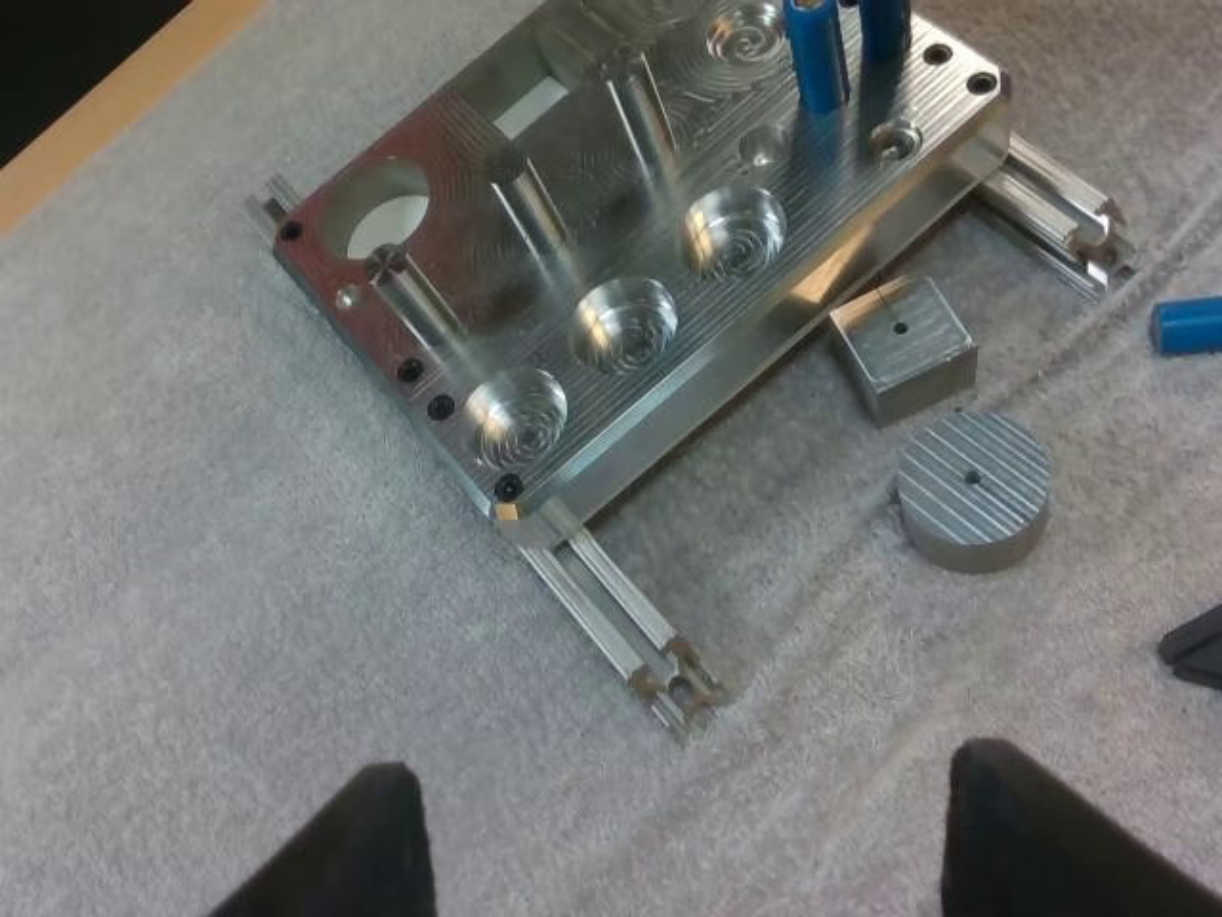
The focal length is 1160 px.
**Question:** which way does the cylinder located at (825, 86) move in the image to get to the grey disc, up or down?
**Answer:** down

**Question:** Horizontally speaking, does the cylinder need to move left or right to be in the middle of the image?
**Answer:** left

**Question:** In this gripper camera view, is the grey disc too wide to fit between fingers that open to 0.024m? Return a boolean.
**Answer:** True

